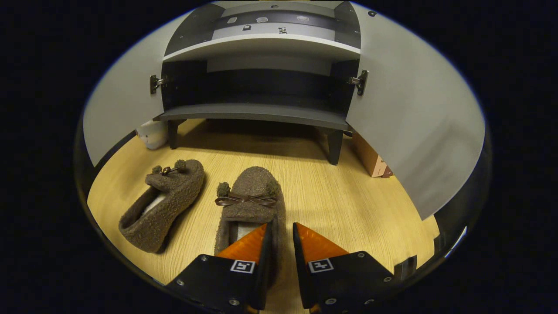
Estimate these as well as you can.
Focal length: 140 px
What distance separates the shoe cabinet at (256, 110) from the camera? Roughly is fine. Reply in plain English.

It's roughly 0.27 m from the lens.

Report the depth value at the wooden floor at (331, 196). Roughly is fine. Reply in plain English.

It's roughly 0.28 m from the lens.

Find the distance between the surface at (298, 202) and the camera. Roughly is fine. Reply in plain English.

Around 0.26 m.

Which is the more faraway one, the surface at (272, 78) or the surface at (301, 259)? Reply in plain English.

The surface at (272, 78) is further.

Depth reading at the surface at (279, 69)? Roughly is fine. Reply in plain English.

The depth is 0.46 m.

Is the surface at (180, 151) less than 0.27 m out from the lens? True or false?

false

